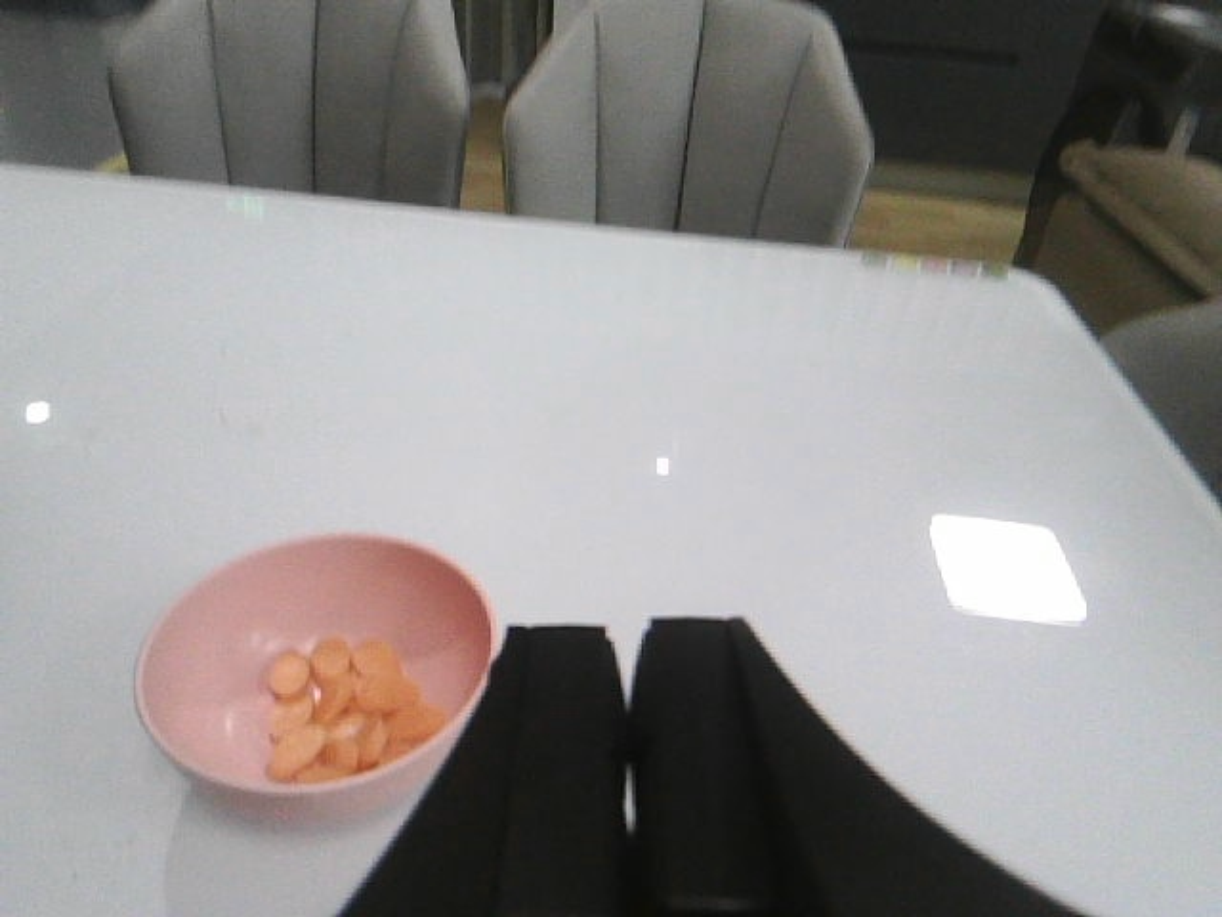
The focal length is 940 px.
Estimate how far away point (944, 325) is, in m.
0.787
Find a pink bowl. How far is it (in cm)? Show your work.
Pixel: (358, 587)
Endpoints: (233, 803), (391, 539)
Apparent span = sqrt((391 - 233)^2 + (803 - 539)^2) = 308 px
True span: about 12.8 cm
Distance from the camera = focal length * true span / apparent span = 940 * 12.8 / 308 = 39.1 cm
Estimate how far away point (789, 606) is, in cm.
49.6
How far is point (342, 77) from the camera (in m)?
1.333
